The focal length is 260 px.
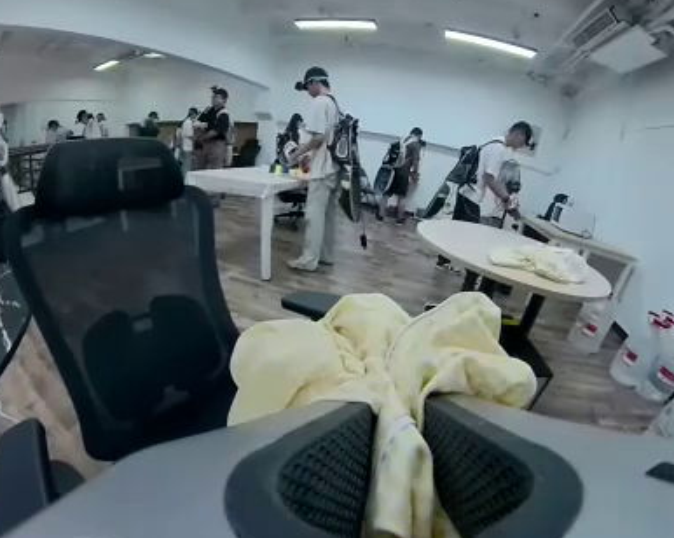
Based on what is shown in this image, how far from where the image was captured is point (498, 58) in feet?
12.08

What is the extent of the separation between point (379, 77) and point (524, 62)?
3.07 metres

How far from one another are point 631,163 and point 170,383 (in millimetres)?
4716

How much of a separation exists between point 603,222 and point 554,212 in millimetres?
922

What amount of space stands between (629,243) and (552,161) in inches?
135.55

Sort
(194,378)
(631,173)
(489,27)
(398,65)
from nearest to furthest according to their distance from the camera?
(194,378) < (631,173) < (489,27) < (398,65)

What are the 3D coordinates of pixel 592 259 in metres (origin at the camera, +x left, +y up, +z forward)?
(-3.578, 0.110, 2.613)

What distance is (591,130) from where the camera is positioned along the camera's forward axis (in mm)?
2899

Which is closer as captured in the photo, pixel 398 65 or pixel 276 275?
pixel 276 275

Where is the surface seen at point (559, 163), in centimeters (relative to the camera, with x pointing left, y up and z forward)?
(-464.3, 230.3, 405.5)

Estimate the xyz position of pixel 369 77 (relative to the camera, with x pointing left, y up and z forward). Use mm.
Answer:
(-533, 4205, 4960)

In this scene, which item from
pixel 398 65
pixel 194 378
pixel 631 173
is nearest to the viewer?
pixel 194 378

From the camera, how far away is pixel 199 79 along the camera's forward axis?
4804 mm

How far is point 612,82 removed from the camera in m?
2.20

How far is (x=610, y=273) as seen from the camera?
7.196 ft

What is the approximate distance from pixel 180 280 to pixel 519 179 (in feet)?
16.00

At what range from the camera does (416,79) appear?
465.4 cm

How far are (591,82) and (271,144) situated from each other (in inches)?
293.54

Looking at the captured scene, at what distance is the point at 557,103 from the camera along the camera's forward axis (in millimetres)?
3737

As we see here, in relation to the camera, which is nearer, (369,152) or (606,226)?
(606,226)

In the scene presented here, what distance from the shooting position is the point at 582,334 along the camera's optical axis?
163.0cm

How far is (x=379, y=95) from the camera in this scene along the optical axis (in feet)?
16.56

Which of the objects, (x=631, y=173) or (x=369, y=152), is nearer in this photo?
(x=631, y=173)
